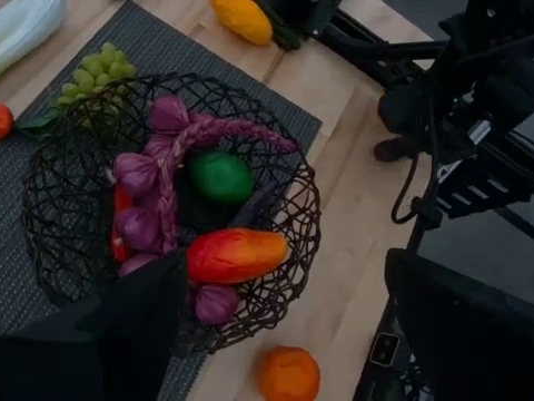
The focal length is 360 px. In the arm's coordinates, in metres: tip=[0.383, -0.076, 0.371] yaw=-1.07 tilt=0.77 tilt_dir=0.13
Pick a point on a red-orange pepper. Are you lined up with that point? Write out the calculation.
Red-orange pepper: pixel (236, 255)
Where the gripper would land if lowered straight down: (165, 320)
Error right in the picture ≈ 0.057 m
Error up in the picture ≈ 0.063 m
Picture right, in the arm's axes = (cos(yaw), sin(yaw)) = (cos(-1.07), sin(-1.07)) = (0.480, -0.877)
Picture up, in the arm's axes = (-sin(yaw), cos(yaw)) = (0.877, 0.480)
Move = error right × picture right + error up × picture up = 0.057 × (0.480, -0.877) + 0.063 × (0.877, 0.480) = (0.083, -0.020) m
New position = tip + move = (0.383, -0.076) + (0.083, -0.020) = (0.466, -0.096) m
Distance to move = √(0.083² + (-0.020)²) = 0.085 m
Lined up (within 0.02 m)? 0.085 ≥ 0.02, so no
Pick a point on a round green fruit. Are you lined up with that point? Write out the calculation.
Round green fruit: pixel (220, 176)
Where the gripper would land if lowered straight down: (165, 320)
Error right in the picture ≈ 0.043 m
Error up in the picture ≈ 0.164 m
Picture right, in the arm's axes = (cos(yaw), sin(yaw)) = (cos(-1.07), sin(-1.07)) = (0.480, -0.877)
Picture up, in the arm's axes = (-sin(yaw), cos(yaw)) = (0.877, 0.480)
Move = error right × picture right + error up × picture up = 0.043 × (0.480, -0.877) + 0.164 × (0.877, 0.480) = (0.164, 0.041) m
New position = tip + move = (0.383, -0.076) + (0.164, 0.041) = (0.547, -0.035) m
Distance to move = √(0.164² + 0.041²) = 0.169 m
Lined up (within 0.02 m)? 0.169 ≥ 0.02, so no
